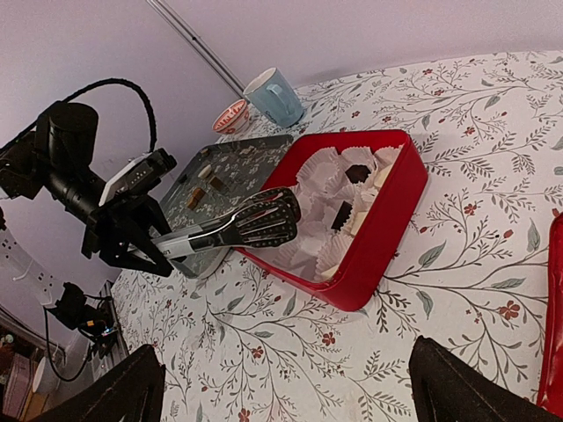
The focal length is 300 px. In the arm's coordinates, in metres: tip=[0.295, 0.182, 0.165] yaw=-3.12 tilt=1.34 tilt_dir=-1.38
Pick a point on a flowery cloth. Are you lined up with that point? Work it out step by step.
Flowery cloth: at (252, 351)
Going straight down, the gripper lands at: (410, 404)
Offset right in the picture ≈ -0.157 m
Offset up in the picture ≈ 0.090 m
Picture right, in the arm's axes = (cos(yaw), sin(yaw)) = (cos(-3.12), sin(-3.12)) = (-1.000, -0.022)
Picture up, in the arm's axes = (-sin(yaw), cos(yaw)) = (0.022, -1.000)
Move = offset right × picture right + offset up × picture up = -0.157 × (-1.000, -0.022) + 0.090 × (0.022, -1.000) = (0.159, -0.087) m
Goal = tip + move = (0.295, 0.182) + (0.159, -0.087) = (0.454, 0.095) m
Distance to move = √(0.159² + (-0.087)²) = 0.181 m
Lined up (within 0.02 m)? 0.181 ≥ 0.02, so no
